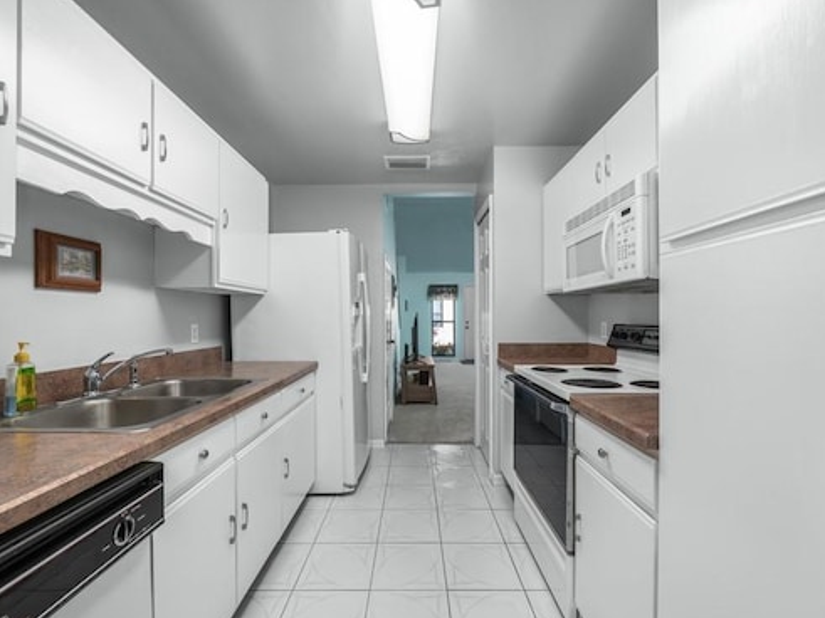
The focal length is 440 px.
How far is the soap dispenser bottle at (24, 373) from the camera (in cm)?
140.2
